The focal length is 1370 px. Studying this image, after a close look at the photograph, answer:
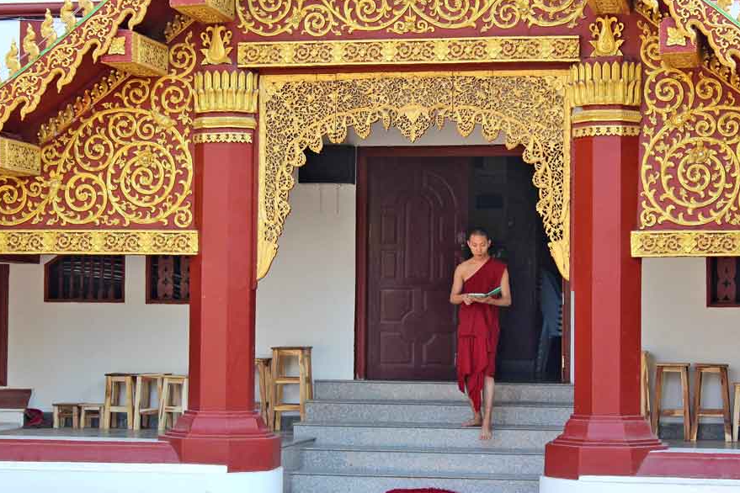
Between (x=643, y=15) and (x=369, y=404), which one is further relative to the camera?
(x=369, y=404)

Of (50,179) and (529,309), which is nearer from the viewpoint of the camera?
(50,179)

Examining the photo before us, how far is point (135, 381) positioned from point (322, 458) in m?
2.24

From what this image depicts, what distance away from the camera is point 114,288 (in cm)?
1190

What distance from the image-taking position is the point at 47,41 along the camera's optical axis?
895 centimetres

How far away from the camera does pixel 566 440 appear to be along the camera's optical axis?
346 inches

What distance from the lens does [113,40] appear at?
879 centimetres

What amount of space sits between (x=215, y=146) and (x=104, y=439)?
6.94 feet

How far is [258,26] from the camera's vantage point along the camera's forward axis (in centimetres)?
924

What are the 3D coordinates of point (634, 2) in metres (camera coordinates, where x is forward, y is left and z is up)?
(8.74, -1.68, 1.56)

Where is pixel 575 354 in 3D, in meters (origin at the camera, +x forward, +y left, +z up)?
(8.95, -1.34, -0.71)

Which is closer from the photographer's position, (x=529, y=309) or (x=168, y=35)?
(x=168, y=35)

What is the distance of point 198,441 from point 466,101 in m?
2.88

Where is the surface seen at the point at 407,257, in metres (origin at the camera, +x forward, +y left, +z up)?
(11.86, -0.32, -0.10)

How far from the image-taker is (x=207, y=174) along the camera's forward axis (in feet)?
30.3

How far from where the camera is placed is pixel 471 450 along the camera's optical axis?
10.0m

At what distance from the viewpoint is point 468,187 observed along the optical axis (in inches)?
467

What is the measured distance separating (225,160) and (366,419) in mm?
2676

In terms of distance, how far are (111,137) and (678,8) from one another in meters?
3.84

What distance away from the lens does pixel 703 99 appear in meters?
8.68

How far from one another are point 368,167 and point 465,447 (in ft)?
9.36
